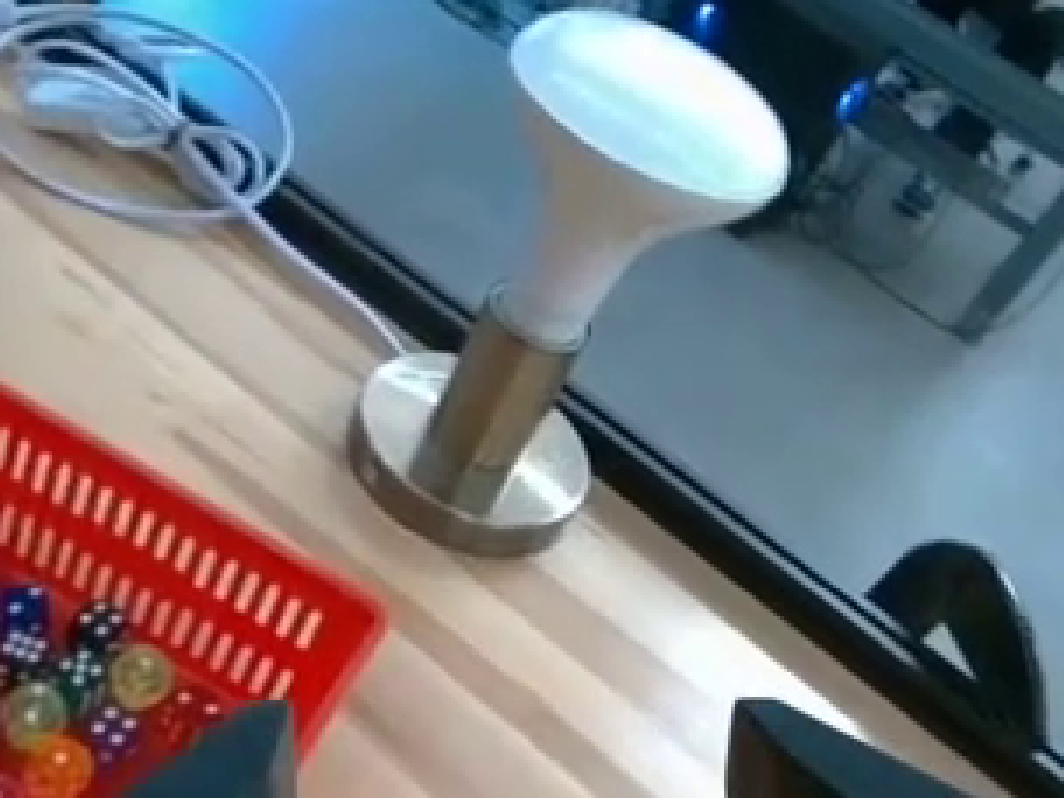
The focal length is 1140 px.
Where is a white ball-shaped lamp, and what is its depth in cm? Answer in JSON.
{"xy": [659, 138], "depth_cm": 34.0}
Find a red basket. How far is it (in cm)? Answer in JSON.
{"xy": [264, 621], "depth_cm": 33.1}
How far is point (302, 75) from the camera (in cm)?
261.9
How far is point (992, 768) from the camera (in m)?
0.447
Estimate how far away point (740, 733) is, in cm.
10.3
